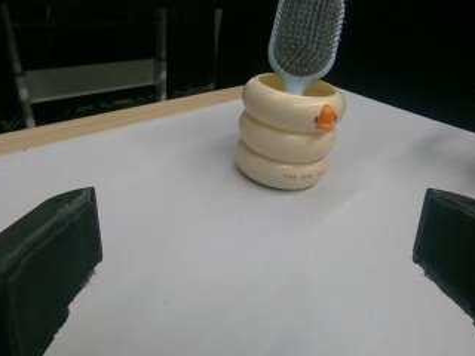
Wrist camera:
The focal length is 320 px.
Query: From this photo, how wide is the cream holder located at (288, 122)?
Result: 3.8 in
